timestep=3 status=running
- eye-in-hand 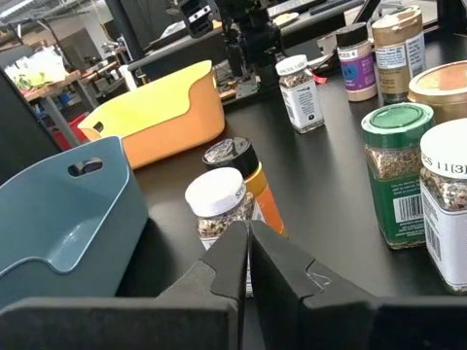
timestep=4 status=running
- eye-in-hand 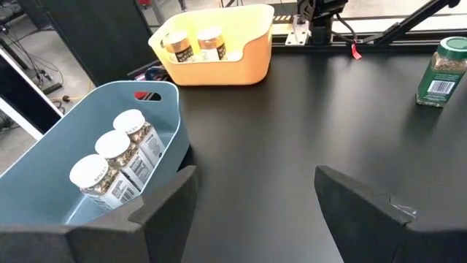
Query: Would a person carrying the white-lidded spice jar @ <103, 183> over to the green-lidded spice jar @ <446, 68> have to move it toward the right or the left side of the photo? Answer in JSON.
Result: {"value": "right"}
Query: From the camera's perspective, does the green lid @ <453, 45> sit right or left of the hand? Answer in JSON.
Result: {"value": "right"}
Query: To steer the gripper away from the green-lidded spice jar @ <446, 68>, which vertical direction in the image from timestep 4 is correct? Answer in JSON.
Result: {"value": "down"}
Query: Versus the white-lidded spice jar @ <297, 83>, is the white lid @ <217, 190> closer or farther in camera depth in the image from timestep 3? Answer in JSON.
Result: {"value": "closer"}
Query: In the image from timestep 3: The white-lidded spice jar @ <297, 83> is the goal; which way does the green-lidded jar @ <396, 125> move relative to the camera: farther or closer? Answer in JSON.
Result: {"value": "farther"}
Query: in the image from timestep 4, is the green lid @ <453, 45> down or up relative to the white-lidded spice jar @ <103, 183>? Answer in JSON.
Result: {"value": "up"}
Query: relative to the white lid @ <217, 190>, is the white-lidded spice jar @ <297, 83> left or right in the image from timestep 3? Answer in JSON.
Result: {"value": "right"}
